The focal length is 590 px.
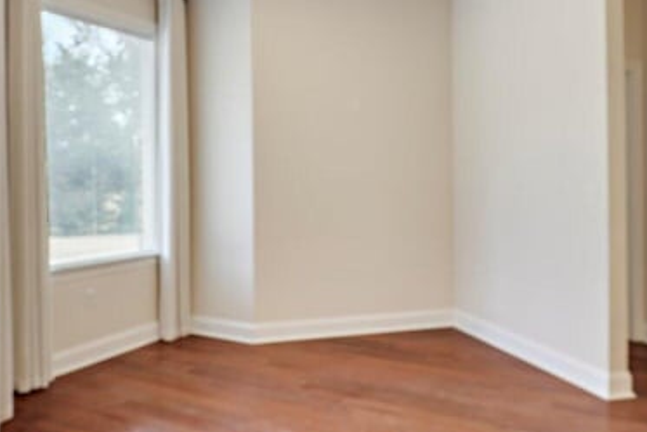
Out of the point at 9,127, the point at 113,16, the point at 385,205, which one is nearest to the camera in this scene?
the point at 9,127

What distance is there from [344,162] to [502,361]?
5.80 ft

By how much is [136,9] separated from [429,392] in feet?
10.5

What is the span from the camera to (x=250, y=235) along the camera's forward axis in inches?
170

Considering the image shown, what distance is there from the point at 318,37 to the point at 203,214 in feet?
5.22

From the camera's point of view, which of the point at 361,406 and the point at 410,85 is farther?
the point at 410,85

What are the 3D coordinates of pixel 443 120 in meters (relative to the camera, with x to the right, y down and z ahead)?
(0.95, -0.77, 4.76)

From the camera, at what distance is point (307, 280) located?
4.48m

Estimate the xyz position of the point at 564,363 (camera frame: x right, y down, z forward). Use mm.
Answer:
(1418, 868, 3637)

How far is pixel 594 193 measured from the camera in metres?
3.37

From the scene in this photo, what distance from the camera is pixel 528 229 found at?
3.97 metres

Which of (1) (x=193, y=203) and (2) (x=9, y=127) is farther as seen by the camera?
(1) (x=193, y=203)

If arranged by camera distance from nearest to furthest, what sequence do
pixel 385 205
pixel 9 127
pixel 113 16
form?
pixel 9 127 < pixel 113 16 < pixel 385 205

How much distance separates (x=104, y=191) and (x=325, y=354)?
187 cm

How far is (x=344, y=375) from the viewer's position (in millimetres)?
3684

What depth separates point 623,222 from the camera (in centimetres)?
331

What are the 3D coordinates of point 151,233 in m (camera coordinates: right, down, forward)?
(-1.28, 0.13, 4.35)

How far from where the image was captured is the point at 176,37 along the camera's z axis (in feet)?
13.8

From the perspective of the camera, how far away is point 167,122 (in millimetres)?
4203

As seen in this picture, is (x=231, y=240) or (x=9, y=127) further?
(x=231, y=240)

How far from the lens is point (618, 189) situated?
10.8ft

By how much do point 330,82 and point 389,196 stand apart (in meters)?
0.99

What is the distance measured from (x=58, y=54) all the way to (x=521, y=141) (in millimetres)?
3038
